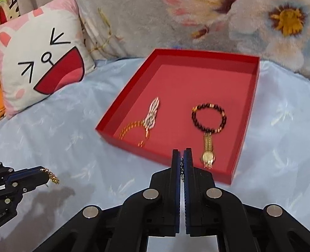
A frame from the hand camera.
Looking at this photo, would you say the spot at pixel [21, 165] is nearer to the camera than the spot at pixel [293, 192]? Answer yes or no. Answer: no
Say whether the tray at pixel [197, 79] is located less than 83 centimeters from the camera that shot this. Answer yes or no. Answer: yes
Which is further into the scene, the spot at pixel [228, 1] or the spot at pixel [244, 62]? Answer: the spot at pixel [244, 62]
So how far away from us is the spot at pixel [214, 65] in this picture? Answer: roughly 38.8 centimeters
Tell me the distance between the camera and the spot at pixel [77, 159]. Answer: roughly 35.6 centimeters
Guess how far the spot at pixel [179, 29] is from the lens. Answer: roughly 40.9 centimeters
